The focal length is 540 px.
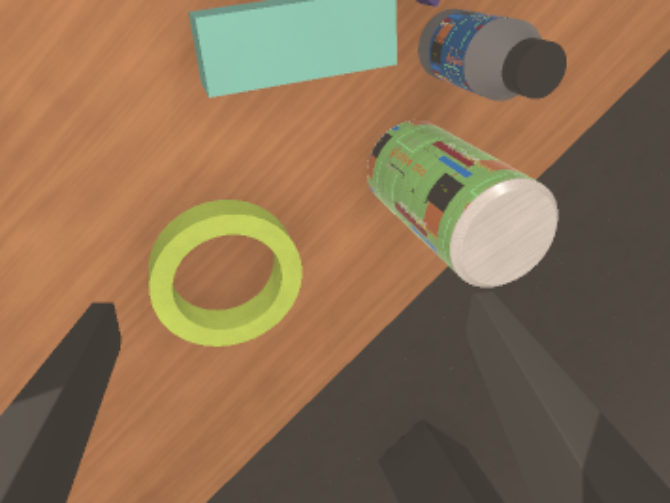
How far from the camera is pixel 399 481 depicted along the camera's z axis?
5.338ft

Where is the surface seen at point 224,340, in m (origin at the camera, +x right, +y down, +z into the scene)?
(-0.081, 0.063, 0.390)

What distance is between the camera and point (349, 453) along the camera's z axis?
1.66 m

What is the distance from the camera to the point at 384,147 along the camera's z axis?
367 mm

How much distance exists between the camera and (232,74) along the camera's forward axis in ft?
0.96

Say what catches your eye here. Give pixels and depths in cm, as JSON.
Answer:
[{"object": "can", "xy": [463, 202], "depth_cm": 28.9}, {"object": "bottle", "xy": [490, 55], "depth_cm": 29.8}, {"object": "block", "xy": [294, 38], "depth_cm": 29.4}]

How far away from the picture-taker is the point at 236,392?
449mm

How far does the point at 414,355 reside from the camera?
1551 millimetres

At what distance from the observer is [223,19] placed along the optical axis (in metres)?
0.28

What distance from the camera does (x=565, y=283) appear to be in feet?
5.31
